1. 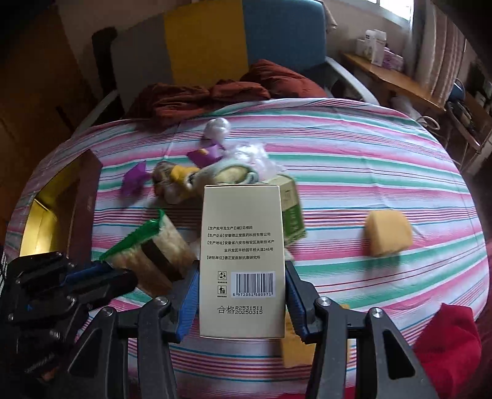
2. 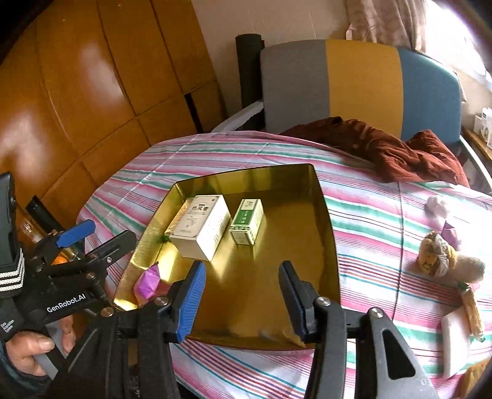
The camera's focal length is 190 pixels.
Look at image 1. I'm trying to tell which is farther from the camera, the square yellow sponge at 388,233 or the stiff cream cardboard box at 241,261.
the square yellow sponge

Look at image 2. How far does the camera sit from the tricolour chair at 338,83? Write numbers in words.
sixty-four centimetres

